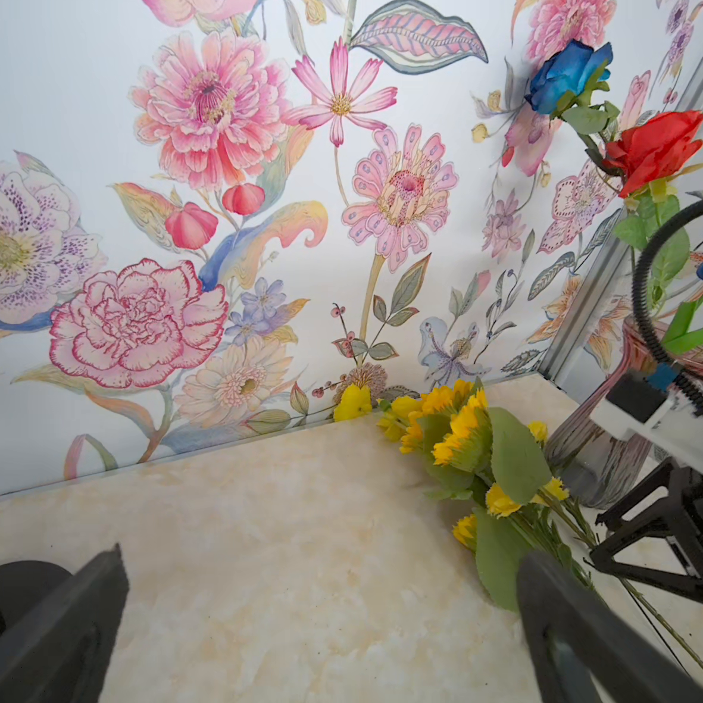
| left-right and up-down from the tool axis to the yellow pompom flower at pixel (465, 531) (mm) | right: 147; down: 258 |
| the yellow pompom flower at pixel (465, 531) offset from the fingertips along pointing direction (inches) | 8.9 |
